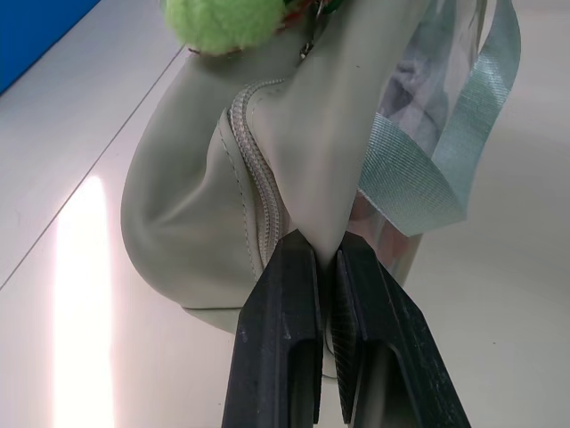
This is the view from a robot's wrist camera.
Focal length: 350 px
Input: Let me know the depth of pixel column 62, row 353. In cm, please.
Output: 23.4 cm, roughly.
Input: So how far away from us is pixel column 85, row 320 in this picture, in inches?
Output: The camera is 9.5 in from pixel column 85, row 320.
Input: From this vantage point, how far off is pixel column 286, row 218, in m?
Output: It's about 0.100 m away.
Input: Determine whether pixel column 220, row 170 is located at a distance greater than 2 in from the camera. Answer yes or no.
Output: yes
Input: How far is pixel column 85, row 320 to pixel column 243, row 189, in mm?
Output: Estimated: 208 mm.
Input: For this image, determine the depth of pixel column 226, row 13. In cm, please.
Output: 9.6 cm.
